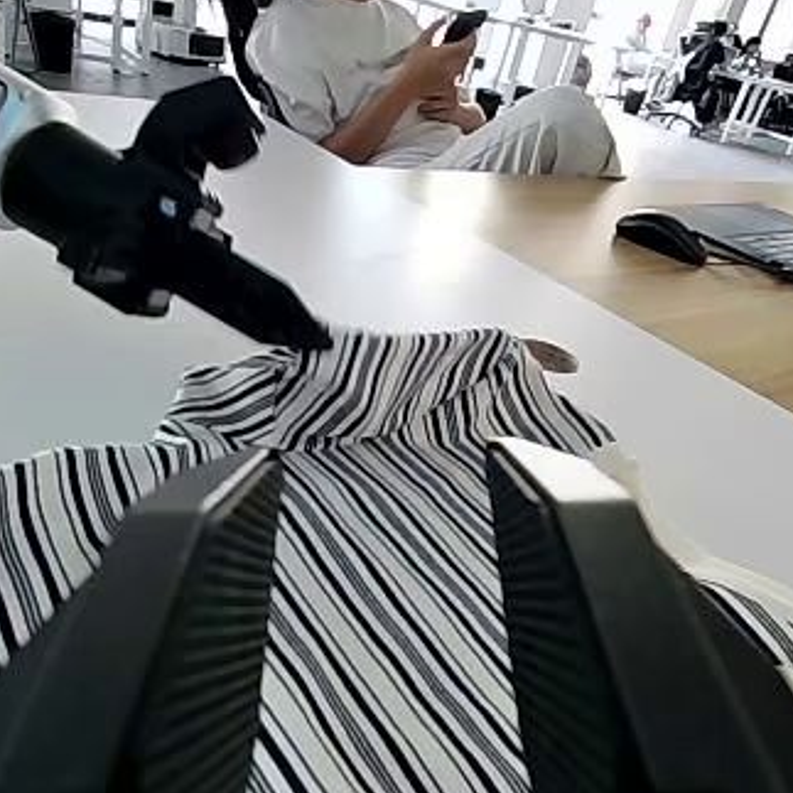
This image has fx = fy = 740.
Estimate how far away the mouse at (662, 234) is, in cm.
73.2
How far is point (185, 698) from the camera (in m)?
0.064
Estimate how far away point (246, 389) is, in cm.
33.7
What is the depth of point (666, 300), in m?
0.633
